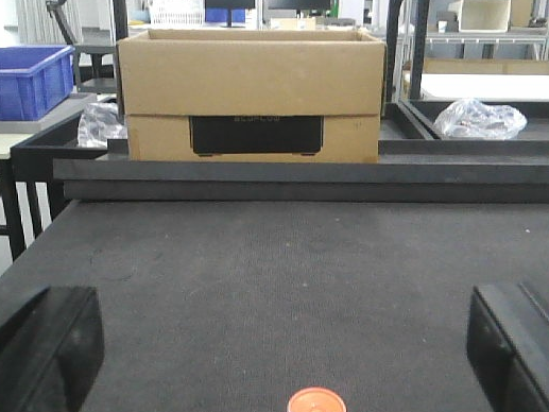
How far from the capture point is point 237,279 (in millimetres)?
733

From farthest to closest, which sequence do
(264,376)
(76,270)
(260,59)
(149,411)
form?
(260,59), (76,270), (264,376), (149,411)

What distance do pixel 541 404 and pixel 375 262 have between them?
71.0 centimetres

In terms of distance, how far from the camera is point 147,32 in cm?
103.7

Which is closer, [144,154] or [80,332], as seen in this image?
[80,332]

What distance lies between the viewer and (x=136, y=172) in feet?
3.086

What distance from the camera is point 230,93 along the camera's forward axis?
909 millimetres

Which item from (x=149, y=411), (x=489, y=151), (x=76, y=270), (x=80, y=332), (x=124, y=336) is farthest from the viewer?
(x=489, y=151)

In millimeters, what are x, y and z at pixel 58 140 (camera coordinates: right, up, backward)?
(-591, 180, -1455)

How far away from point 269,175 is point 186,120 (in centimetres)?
17.7

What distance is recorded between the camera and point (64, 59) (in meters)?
1.735

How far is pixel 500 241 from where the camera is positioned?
0.843m

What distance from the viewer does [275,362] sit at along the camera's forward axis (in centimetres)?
58.3

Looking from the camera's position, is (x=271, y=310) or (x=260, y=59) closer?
(x=271, y=310)

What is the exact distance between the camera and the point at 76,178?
3.102 ft

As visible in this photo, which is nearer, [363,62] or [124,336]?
[124,336]

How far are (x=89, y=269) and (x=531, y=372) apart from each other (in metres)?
0.746

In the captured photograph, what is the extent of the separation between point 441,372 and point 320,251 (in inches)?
10.95

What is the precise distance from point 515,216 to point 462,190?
0.322ft

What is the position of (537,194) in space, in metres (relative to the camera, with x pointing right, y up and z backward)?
(0.487, 0.021, -0.973)

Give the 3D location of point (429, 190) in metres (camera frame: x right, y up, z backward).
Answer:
(0.287, 0.028, -0.968)

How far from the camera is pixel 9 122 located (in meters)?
1.482

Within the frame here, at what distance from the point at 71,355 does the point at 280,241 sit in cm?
74.3
